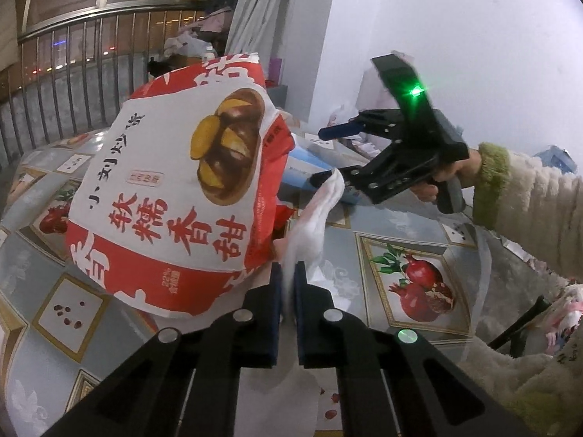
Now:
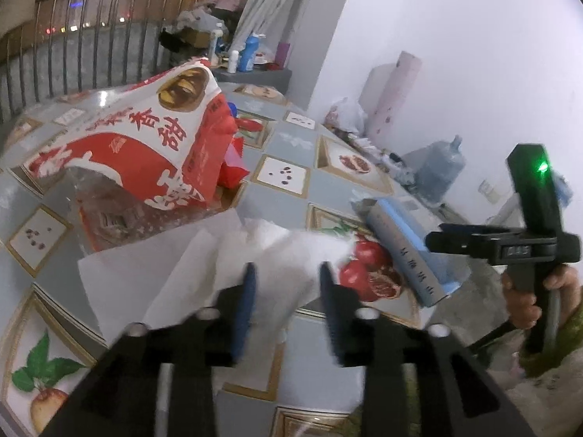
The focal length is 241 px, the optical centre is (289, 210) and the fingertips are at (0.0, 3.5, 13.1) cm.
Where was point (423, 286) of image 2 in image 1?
[469, 294]
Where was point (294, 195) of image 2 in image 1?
[339, 227]
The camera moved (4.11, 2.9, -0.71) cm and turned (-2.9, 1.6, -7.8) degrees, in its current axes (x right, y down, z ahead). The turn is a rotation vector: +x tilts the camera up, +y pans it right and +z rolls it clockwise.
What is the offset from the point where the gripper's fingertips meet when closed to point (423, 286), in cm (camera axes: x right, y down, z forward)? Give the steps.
Same point in image 1: (469, 294)
Lens distortion: too large to triangulate
Depth ≈ 20.4 cm
Right of the camera ≈ 13.3 cm
Down from the camera ≈ 7.6 cm
Offset = (right, down, depth) − fingertips = (13.3, 7.6, 20.4) − (0.0, 3.5, 13.1) = (13.3, 4.1, 7.3) cm
Between the fingers? no
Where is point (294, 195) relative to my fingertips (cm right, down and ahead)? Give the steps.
Same point in image 1: (339, 227)
Lens distortion: small
With the camera's turn undone = (339, 227) rotated by (2.9, -1.6, 7.8) degrees = (330, 221)
Parallax in x = 330 − 294 = 36 px
Pixels from centre = 330 − 289 = 41 px
Depth = (focal length × move right − pixels from centre × move ahead) / parallax = (241 × 4.11 − 41 × (-0.71)) / 36 = (990.51 − (-29.11)) / 36 = 1019.62 / 36 = 28.3 cm
Right of the camera = (x − centre x) × depth / focal length = (294 − 289) × 28.3 / 241 = 0.6 cm
Down from the camera = (y − centre y) × depth / focal length = (195 − 210) × 28.3 / 241 = -1.8 cm
Offset = (right, down, depth) − fingertips = (0.6, -1.8, 28.3) − (0.0, 3.5, 13.1) = (0.6, -5.3, 15.2) cm
Between the fingers? no
